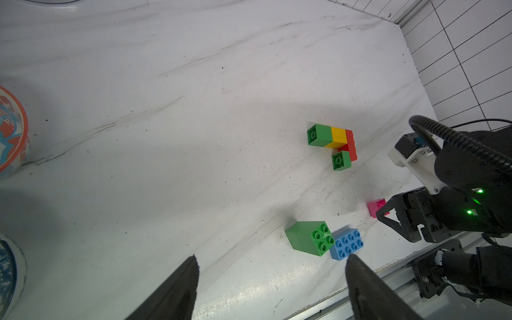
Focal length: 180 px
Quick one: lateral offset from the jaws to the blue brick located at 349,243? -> Right: 15.3 centimetres.
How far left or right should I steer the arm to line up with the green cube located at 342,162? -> Right: 15.8 centimetres.
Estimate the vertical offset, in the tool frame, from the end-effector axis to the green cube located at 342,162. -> Down: 8.1 centimetres.
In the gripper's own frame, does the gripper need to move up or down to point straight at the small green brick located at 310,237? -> Down.
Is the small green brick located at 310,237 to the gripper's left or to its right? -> Right.
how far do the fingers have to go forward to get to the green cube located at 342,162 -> 26.4 centimetres.
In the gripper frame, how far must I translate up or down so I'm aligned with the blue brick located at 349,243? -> Down: 18.5 centimetres.
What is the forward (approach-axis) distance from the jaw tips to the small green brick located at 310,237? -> 11.4 centimetres.
